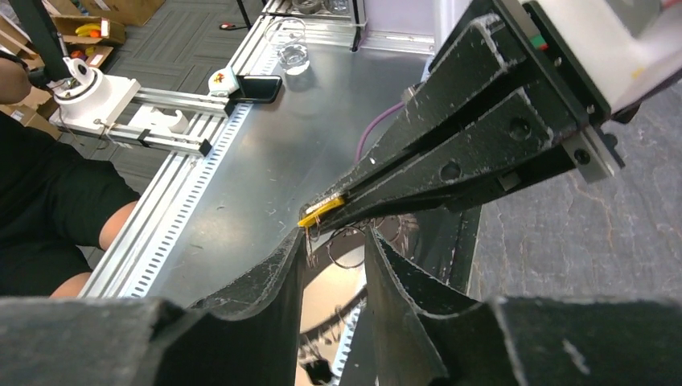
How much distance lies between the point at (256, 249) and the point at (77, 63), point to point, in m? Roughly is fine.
roughly 0.57 m

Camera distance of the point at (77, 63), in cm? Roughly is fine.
Approximately 72 cm.

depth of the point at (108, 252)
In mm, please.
Its depth is about 631 mm.

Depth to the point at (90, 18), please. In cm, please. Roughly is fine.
231 cm.

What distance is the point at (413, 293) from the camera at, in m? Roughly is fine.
Depth: 0.08 m.

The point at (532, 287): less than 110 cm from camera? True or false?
true

